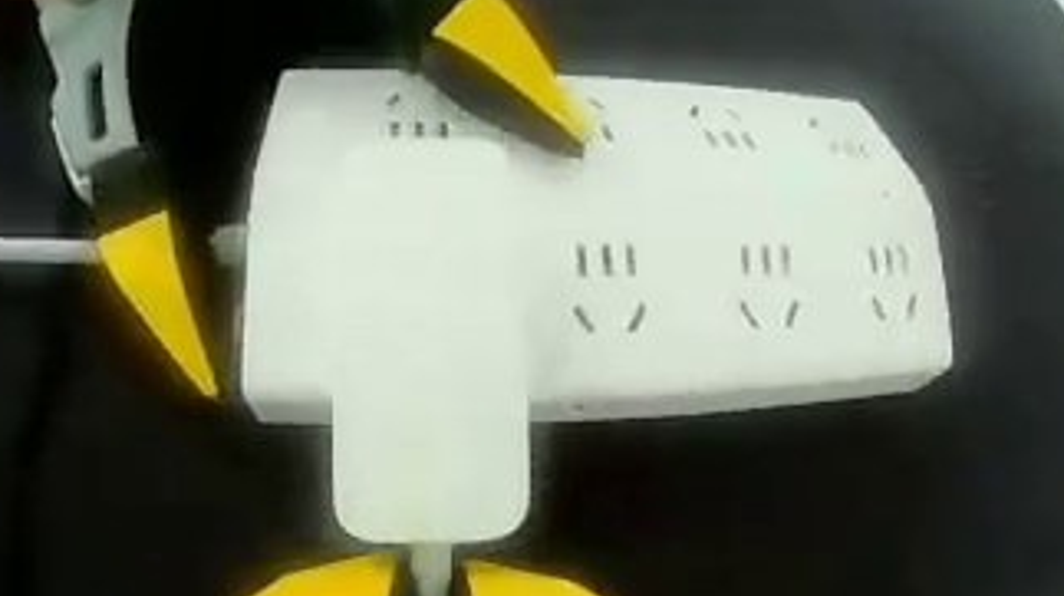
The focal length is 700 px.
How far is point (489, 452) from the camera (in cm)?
10.2
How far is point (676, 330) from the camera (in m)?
0.159
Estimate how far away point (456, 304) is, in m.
0.110
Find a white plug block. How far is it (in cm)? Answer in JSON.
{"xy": [420, 327], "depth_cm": 10.9}
